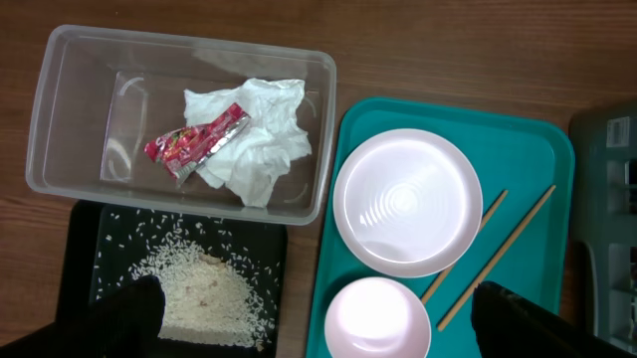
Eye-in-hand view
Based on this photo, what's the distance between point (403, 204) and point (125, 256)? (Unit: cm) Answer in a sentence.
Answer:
The straight-line distance between point (403, 204) and point (125, 256) is 37.5 cm.
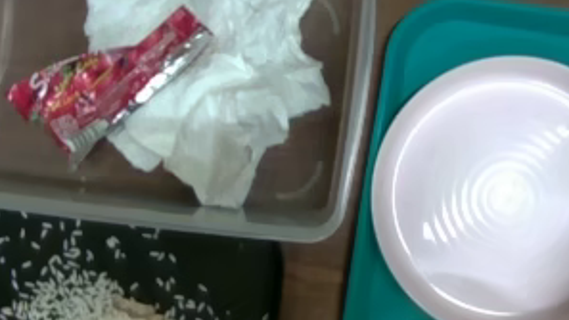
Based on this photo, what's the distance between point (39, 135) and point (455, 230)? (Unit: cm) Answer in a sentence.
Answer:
The straight-line distance between point (39, 135) and point (455, 230) is 29.7 cm.
